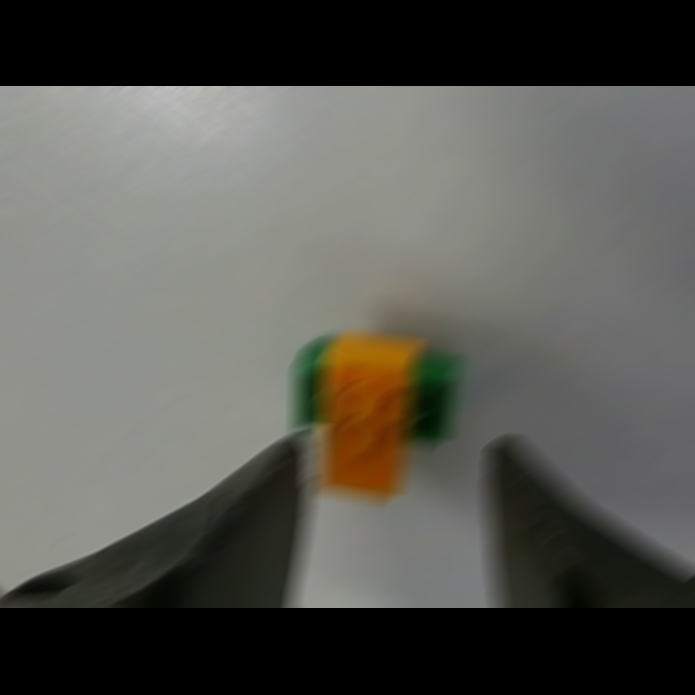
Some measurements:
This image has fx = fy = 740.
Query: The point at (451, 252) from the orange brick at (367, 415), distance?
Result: Straight line: 3.6 cm.
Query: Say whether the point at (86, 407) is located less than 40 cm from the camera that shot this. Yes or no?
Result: yes
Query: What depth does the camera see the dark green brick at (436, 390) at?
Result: 15.1 cm, roughly.
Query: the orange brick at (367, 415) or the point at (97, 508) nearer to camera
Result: Going with the orange brick at (367, 415).
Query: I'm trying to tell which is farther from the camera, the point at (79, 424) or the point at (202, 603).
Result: The point at (79, 424) is the more distant one.
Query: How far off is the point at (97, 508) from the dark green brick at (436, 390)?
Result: approx 9.9 cm
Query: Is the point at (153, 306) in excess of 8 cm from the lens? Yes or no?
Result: yes
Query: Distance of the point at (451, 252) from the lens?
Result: It's 14.3 cm away.
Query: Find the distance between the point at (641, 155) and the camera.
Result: Roughly 12.7 cm from the viewpoint.
